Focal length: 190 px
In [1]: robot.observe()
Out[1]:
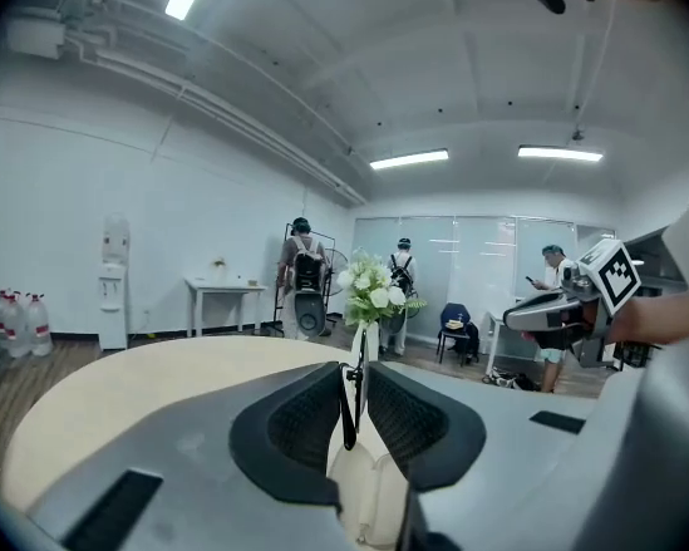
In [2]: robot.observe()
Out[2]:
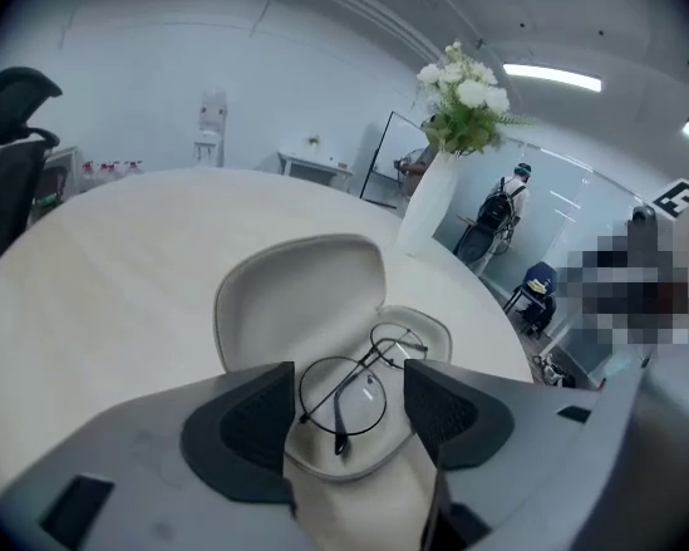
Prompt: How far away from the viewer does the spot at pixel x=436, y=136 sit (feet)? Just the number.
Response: 0.9

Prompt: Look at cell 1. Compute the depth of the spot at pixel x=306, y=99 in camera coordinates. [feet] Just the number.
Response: 7.6

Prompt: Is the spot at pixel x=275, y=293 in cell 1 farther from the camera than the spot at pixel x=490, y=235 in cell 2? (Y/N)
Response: Y

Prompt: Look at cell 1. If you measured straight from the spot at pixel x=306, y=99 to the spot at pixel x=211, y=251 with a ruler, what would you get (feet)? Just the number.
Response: 9.0

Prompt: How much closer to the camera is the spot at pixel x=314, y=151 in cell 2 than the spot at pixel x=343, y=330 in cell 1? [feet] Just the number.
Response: 4.1

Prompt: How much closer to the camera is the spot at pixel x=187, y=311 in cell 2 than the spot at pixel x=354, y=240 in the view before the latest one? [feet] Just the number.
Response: 13.7

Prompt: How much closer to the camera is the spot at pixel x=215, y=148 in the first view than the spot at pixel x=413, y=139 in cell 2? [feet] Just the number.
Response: 1.5

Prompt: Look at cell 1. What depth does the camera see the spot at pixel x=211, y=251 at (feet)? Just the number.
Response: 7.0

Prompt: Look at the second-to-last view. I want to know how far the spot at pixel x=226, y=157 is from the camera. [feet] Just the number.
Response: 6.8

